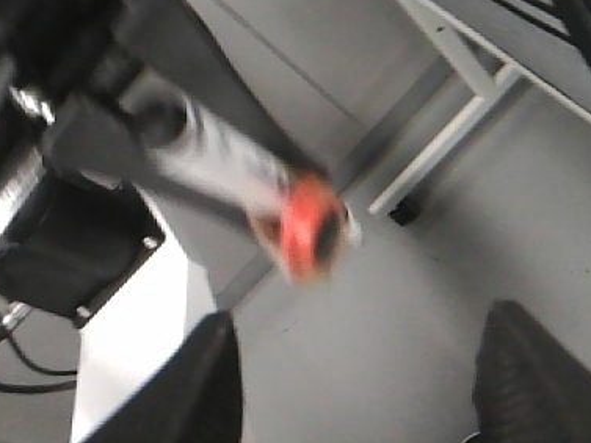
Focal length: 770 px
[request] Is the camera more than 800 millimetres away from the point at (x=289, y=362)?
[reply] yep
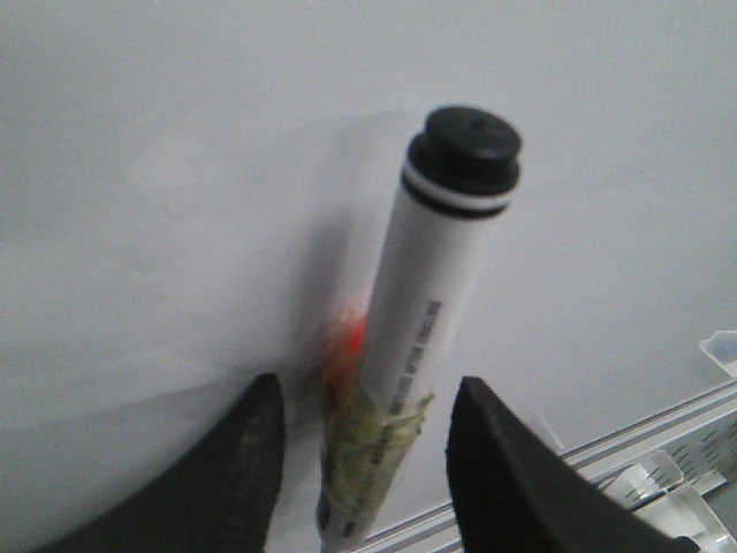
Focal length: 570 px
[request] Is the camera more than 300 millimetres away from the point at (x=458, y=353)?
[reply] nope
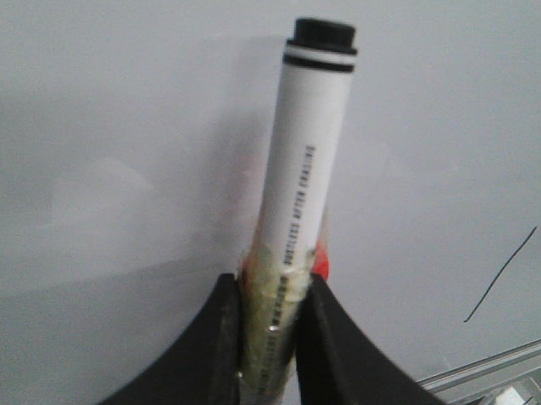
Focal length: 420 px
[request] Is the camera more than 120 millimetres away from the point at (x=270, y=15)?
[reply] nope
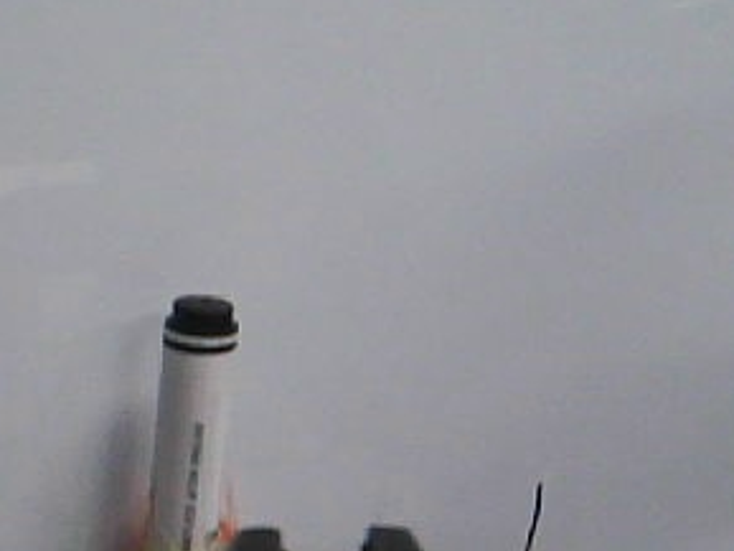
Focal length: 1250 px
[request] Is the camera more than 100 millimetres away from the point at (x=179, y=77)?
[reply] yep
